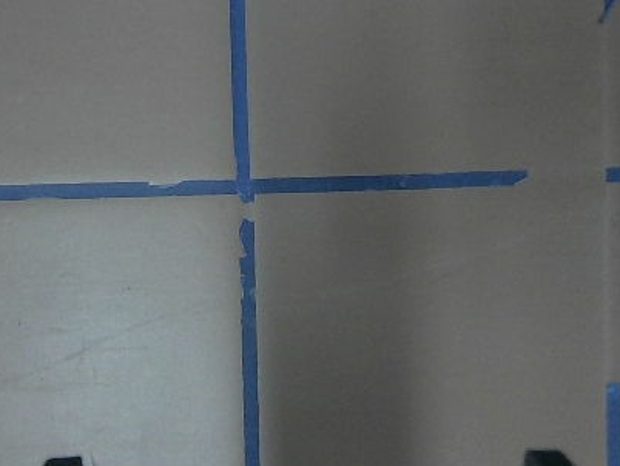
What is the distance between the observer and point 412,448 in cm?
49.1

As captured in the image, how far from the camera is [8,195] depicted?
459mm

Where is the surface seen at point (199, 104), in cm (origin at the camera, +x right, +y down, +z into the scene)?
(-7.3, -8.5, 46.6)

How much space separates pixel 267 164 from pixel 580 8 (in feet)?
0.754

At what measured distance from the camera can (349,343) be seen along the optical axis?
48.3cm

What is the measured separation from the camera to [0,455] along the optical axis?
1.535ft

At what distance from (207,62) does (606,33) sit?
264 mm

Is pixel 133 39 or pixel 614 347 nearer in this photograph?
pixel 133 39

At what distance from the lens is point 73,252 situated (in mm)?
464

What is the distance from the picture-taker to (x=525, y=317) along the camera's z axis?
49.2cm

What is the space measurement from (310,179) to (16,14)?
0.223m

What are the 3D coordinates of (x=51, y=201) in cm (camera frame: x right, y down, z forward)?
(-17.1, -2.1, 46.1)

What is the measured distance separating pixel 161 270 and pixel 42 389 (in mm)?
113

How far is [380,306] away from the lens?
1.587ft

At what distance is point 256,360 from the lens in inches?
18.85

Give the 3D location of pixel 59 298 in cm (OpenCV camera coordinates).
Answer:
(-16.7, 4.4, 46.5)

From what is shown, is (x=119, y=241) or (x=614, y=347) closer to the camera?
(x=119, y=241)

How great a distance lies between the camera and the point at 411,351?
487mm

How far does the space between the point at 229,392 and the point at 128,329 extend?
3.12 inches

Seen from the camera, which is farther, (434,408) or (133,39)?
(434,408)

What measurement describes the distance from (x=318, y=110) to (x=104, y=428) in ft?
0.839
